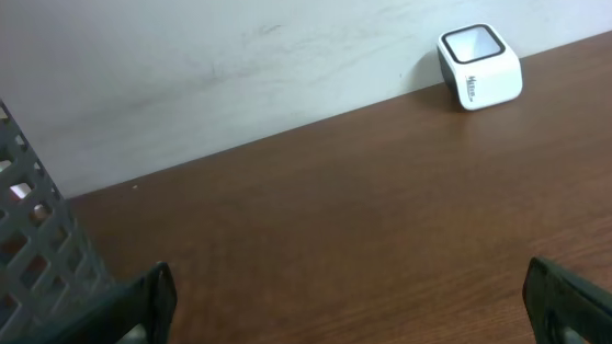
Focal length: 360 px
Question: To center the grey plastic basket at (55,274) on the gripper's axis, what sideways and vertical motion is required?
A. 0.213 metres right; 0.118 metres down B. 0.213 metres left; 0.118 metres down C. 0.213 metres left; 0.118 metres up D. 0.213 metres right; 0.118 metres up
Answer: B.

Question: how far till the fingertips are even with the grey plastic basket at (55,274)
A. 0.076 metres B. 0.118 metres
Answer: B.

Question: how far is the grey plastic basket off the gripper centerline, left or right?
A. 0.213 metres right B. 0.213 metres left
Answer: B.

